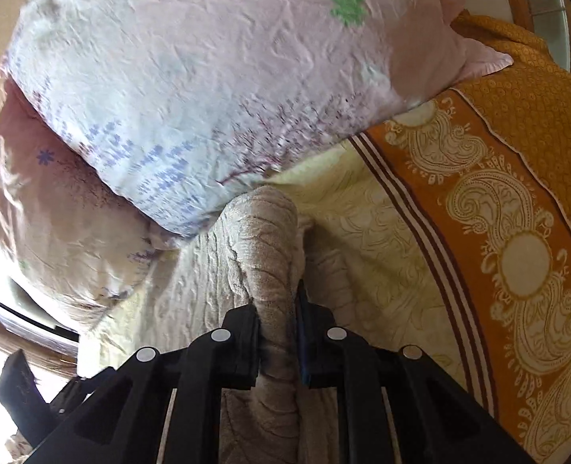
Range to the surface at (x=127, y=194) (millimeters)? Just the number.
245
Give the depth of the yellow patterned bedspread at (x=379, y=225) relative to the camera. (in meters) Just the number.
0.156
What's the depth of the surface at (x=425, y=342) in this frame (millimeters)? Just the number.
115
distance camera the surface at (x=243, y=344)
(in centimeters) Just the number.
7.7
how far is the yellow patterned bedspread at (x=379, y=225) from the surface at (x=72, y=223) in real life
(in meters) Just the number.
0.355
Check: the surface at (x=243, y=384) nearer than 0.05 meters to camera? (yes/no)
No
